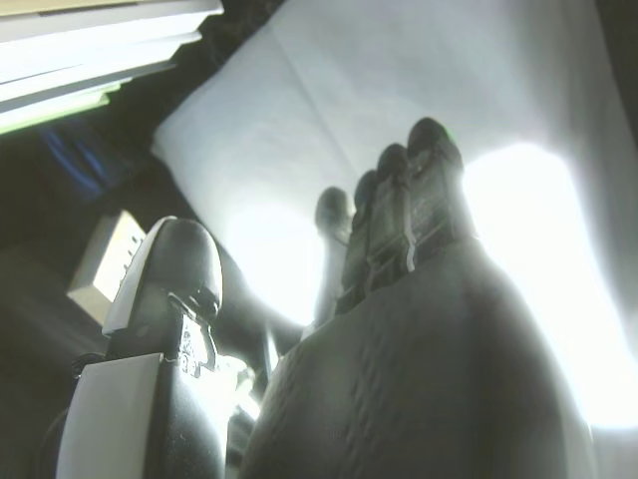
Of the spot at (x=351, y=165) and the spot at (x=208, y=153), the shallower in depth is the spot at (x=351, y=165).
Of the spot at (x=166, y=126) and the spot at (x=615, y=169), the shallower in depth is the spot at (x=615, y=169).
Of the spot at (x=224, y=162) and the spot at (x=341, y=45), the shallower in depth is the spot at (x=341, y=45).
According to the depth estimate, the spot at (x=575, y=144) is 10 inches from the camera.
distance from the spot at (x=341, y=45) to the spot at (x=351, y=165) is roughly 4 inches
